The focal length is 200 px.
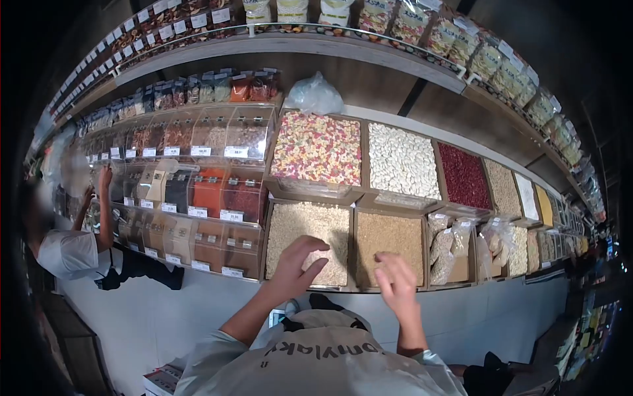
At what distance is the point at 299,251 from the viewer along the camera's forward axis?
33.0 cm

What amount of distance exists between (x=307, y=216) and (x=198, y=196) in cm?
50.9

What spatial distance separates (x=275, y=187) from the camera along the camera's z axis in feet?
2.28

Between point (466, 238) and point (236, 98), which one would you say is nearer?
point (236, 98)

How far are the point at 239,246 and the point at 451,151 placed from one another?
1.09m

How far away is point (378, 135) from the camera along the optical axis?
747mm

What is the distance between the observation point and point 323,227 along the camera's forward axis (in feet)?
2.58

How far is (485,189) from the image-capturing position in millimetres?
772

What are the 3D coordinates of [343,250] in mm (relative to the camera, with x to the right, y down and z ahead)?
(70, 152, 783)

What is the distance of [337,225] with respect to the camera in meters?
0.81

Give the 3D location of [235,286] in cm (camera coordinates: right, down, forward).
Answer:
(-67.4, 55.5, 131.8)

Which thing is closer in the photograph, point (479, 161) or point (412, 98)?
point (412, 98)

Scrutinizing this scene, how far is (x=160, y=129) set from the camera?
2.520 feet

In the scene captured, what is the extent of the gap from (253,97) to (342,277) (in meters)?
0.82

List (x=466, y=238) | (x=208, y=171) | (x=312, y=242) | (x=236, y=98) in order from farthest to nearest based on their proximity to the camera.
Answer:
1. (x=466, y=238)
2. (x=208, y=171)
3. (x=236, y=98)
4. (x=312, y=242)

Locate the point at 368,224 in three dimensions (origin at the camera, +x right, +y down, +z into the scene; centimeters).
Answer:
(18.1, 5.6, 84.1)

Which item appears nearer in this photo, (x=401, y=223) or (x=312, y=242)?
(x=312, y=242)

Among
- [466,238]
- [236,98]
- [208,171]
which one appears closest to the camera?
[236,98]

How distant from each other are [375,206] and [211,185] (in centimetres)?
69.0

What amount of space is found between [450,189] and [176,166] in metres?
1.19

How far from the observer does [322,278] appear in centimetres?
74.0

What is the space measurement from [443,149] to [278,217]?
789 millimetres

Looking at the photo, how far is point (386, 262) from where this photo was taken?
34.1 centimetres
